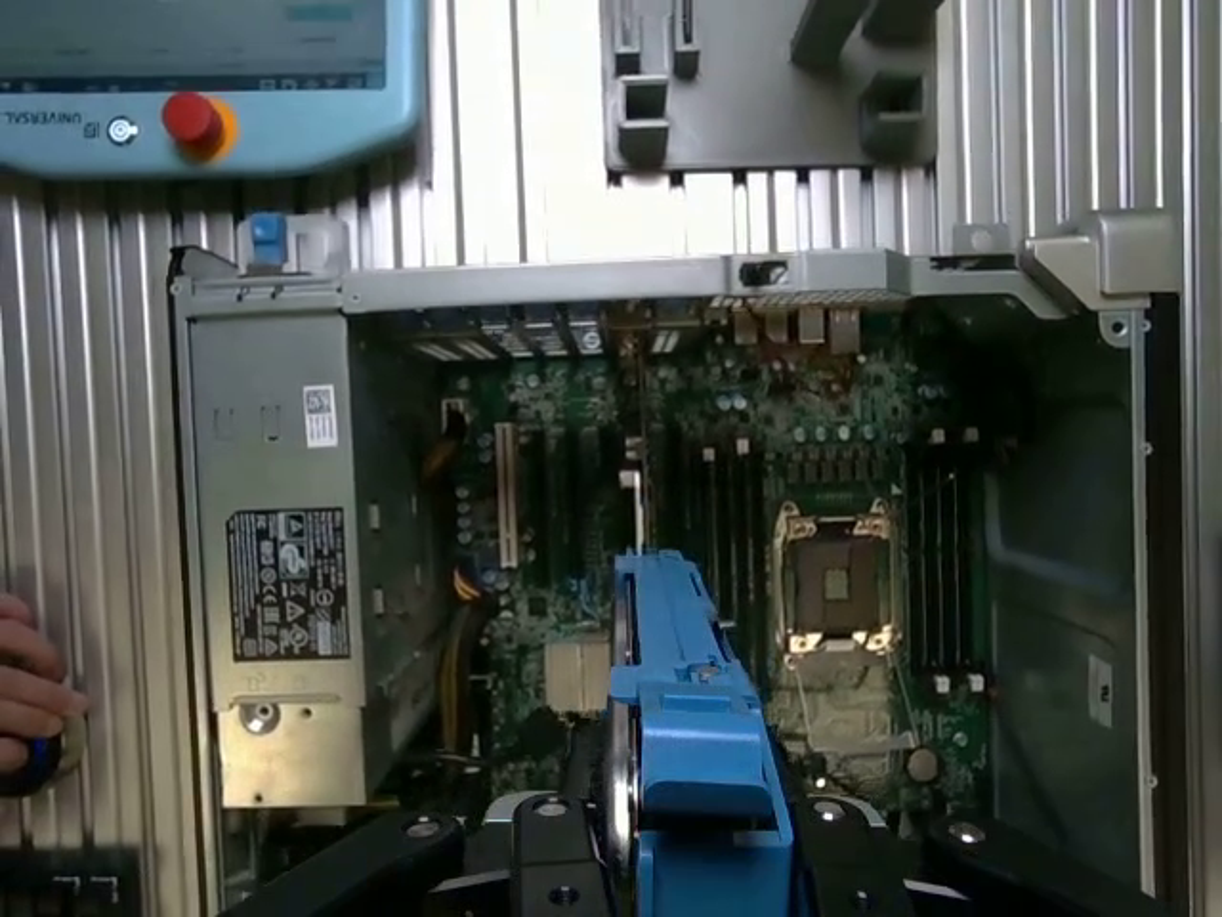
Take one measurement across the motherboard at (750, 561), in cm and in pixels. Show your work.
Actual size ≈ 32.1 cm
Edge pixels: (455, 561), (982, 561)
Apparent size = 982 - 455 = 527 px
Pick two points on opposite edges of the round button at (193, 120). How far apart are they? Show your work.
Actual size ≈ 2.9 cm
Edge pixels: (182, 144), (205, 98)
Apparent size = √((205 - 182)² + (144 - 98)²) = 51 px
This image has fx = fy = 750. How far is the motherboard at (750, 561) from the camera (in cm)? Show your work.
Distance = focal length × actual size / apparent size = 750 × 32.1 / 527 = 45.7 cm
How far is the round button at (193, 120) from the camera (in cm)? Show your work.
Distance = focal length × actual size / apparent size = 750 × 2.9 / 51 = 42.6 cm
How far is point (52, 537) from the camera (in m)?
0.492
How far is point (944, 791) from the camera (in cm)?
46.2
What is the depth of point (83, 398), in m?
0.489
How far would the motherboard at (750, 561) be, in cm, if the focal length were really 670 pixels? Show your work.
Distance = focal length × actual size / apparent size = 670 × 32.1 / 527 = 40.8 cm
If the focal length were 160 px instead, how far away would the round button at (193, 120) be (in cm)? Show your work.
Distance = focal length × actual size / apparent size = 160 × 2.9 / 51 = 9.1 cm
